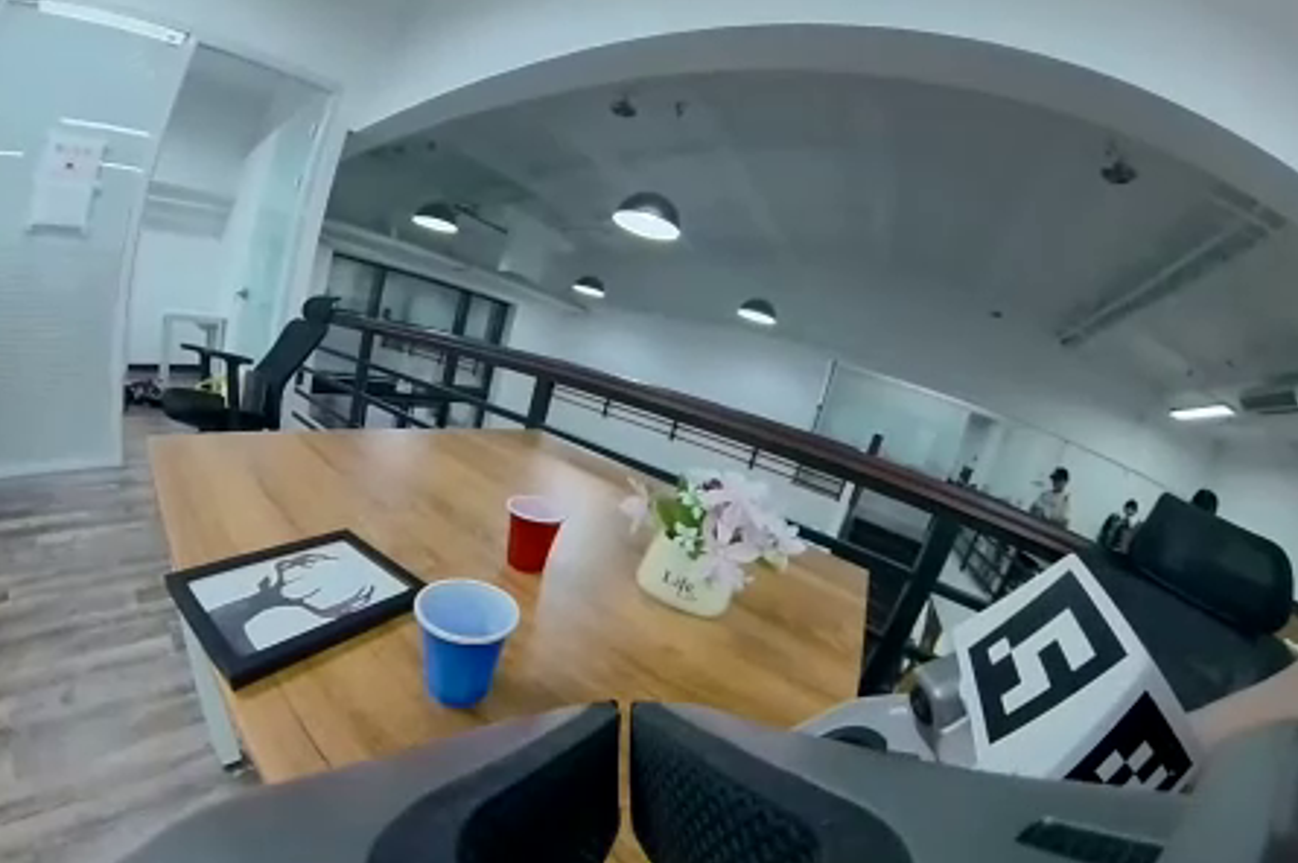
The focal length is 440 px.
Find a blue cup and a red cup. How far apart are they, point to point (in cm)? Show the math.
Blue cup: at (471, 622), depth ≈ 33.1 cm
Red cup: at (535, 517), depth ≈ 50.4 cm
Gap across the image ≈ 7.8 cm
Depth gap = 50.4 − 33.1 = 17.3 cm
Distance = √(gap across the image² + depth gap²) = √(7.8² + 17.3²) = 19.0 cm
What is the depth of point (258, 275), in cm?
246.1
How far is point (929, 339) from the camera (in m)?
4.455
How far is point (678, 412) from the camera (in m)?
1.233
